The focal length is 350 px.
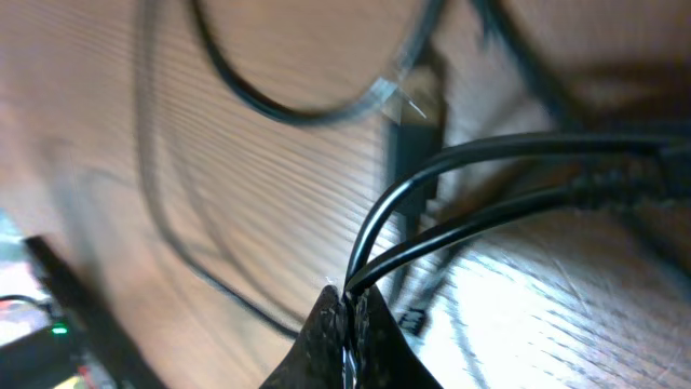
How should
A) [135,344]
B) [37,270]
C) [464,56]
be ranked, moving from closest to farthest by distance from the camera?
[464,56] → [135,344] → [37,270]

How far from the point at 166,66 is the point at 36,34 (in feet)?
0.651

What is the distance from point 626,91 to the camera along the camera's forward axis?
0.072 m

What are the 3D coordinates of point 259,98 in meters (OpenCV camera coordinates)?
(-0.033, -0.037, 0.140)

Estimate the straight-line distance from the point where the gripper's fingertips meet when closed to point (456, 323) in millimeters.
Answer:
41

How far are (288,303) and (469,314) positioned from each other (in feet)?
0.285

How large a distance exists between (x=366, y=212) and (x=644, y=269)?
0.244 feet

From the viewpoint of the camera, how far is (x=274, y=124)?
0.138 m

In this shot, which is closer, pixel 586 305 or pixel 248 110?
pixel 586 305

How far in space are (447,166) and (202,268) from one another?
0.169 metres

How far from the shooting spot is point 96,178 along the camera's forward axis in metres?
0.282

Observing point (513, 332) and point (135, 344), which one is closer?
point (513, 332)

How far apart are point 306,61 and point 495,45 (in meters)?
0.062

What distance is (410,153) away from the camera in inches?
4.15

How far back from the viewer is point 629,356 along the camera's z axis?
8.4 cm

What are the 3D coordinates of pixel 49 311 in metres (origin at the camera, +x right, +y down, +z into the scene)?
(-0.347, 0.141, 0.410)

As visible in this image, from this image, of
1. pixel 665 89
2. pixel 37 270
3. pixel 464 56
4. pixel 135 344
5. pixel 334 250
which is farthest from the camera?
pixel 37 270

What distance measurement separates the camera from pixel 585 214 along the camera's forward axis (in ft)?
0.268

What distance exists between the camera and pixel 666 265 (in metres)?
0.075

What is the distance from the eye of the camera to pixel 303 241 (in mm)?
146

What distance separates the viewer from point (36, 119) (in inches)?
13.50

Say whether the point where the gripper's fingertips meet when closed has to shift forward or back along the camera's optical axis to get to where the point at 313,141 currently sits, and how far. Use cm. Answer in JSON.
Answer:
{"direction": "forward", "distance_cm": 3.3}

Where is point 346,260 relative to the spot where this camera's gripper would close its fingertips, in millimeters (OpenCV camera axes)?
(2, -9, 40)

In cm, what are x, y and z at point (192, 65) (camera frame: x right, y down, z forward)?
(-6.9, -5.9, 16.1)

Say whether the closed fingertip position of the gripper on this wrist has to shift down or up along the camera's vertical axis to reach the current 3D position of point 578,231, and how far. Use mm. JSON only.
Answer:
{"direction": "up", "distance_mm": 25}

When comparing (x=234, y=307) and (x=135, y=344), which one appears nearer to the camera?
(x=234, y=307)

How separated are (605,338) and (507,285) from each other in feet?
0.080
